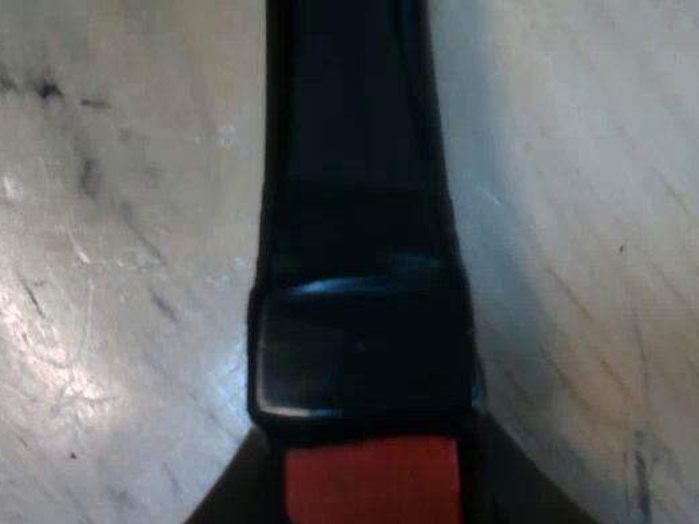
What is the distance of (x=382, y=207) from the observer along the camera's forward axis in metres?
0.09

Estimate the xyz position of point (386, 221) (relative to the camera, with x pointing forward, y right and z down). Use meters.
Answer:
(0.091, 0.004, -0.005)

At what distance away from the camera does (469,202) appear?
0.13 metres

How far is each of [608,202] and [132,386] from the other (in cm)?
8.1

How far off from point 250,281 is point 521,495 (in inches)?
2.51

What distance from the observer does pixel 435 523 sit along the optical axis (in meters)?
0.08

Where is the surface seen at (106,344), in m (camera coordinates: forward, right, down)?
(0.130, -0.038, 0.013)

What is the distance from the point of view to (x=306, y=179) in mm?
93

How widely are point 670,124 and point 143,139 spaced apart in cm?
8.5

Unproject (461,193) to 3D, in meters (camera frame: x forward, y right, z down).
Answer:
(0.131, 0.018, -0.011)

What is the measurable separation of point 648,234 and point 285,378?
7.2 centimetres

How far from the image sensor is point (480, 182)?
13.2 cm

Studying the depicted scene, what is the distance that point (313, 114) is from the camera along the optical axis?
9.6cm

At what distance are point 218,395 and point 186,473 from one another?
13 mm

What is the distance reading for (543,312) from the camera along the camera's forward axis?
0.13 meters

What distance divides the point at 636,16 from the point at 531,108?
23mm

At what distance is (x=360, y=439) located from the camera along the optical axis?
0.09m

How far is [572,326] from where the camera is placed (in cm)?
12.8

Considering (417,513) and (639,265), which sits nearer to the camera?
(417,513)

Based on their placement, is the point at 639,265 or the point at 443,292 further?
the point at 639,265

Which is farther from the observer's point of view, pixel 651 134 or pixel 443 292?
pixel 651 134
